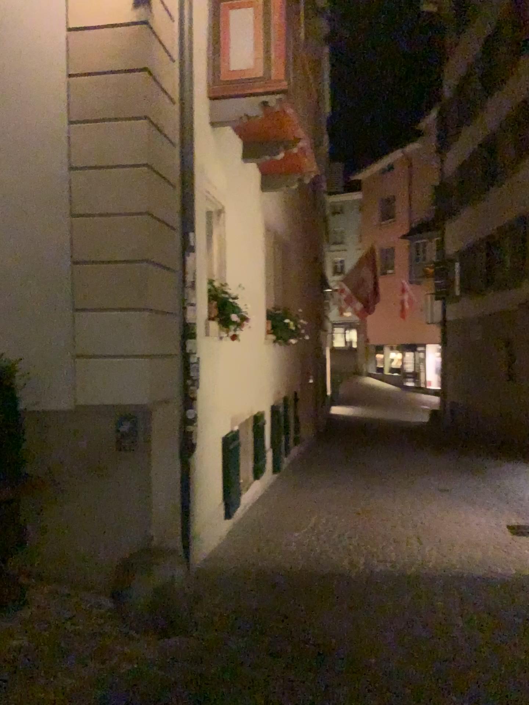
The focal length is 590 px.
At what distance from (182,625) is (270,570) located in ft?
3.71

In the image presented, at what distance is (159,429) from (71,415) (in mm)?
597

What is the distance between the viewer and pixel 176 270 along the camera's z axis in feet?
14.1

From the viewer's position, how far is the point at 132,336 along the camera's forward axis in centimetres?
404

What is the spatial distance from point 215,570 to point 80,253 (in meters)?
2.68

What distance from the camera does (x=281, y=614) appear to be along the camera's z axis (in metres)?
3.88

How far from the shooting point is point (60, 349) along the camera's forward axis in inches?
158

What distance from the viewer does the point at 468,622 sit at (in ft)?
12.4

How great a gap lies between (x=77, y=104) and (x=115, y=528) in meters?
2.85

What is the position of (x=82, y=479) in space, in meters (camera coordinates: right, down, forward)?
(-1.20, 0.90, 3.93)

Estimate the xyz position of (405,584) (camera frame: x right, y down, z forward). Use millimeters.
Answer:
(1064, 1796, 4422)

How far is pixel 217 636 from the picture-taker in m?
3.55

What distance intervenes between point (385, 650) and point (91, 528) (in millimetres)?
2006

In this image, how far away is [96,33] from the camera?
393 centimetres

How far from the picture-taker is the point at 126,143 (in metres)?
3.98

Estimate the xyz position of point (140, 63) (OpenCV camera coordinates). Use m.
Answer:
(-0.83, -1.90, 3.98)

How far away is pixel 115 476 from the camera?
3.91 m

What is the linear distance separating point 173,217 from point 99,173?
0.61m
